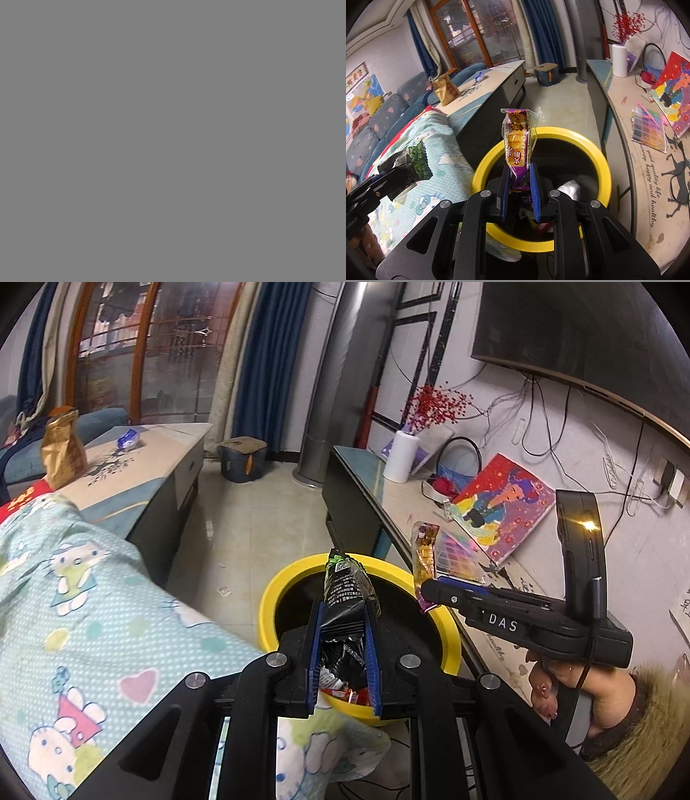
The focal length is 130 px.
Input: Say which is nearer to the lens: the bin at pixel (601, 155) or the gold snack bag at pixel (445, 89).
Output: bin
Input: Give me the depth of the low coffee table at pixel (501, 72). [meters] No need to be exact. Leave out the unit.
Output: 1.16
Input: Which lies at the greater depth: the blue wrapper at pixel (479, 76) or the spot at pixel (416, 78)?
Output: spot at pixel (416, 78)
Input: Find the distance between the spot at pixel (536, 181) and the camera. [meters] No need to be exact. Leave out the unit.
Output: 0.09
Input: Of the spot at pixel (573, 107) and the spot at pixel (443, 53), which sits deeper in the scene?
Output: spot at pixel (443, 53)
Input: how far away is the spot at pixel (521, 35) from the camera in this shot
[meters] No need to be exact. Leave out the unit.
Output: 1.43
Input: What distance separates the spot at pixel (442, 115) from the camera (meters)? No need to be exact. Leave out the unit.
Output: 0.57
